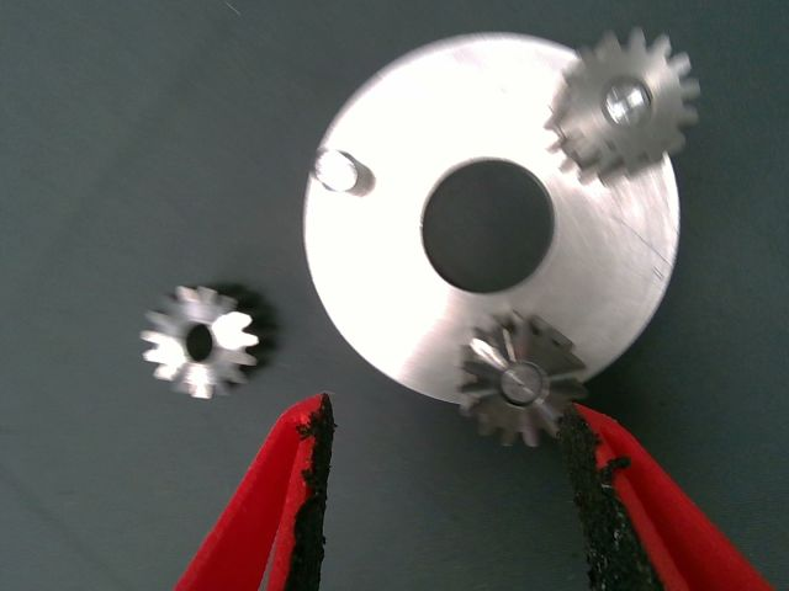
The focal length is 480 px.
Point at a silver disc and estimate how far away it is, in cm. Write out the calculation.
Location: (466, 99)
Endpoints: (363, 86), (608, 363)
Size in the image = √((608 - 363)² + (363 - 86)²) = 370 px
True size ≈ 13.3 cm
Depth = focal length · true size / size in the image = 480 · 13.3 / 370 = 17.3 cm
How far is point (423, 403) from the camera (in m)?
0.18
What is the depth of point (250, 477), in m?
0.07
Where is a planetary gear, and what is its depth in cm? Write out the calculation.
Location: (201, 374)
Endpoints: (165, 303), (234, 382)
Size in the image = √((234 - 165)² + (382 - 303)²) = 105 px
True size ≈ 4.1 cm
Depth = focal length · true size / size in the image = 480 · 4.1 / 105 = 18.7 cm
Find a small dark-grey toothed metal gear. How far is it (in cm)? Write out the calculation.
Location: (522, 363)
Endpoints: (480, 431), (554, 330)
Size in the image = √((554 - 480)² + (431 - 330)²) = 125 px
True size ≈ 4.2 cm
Depth = focal length · true size / size in the image = 480 · 4.2 / 125 = 16.1 cm
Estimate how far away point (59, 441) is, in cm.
20.7
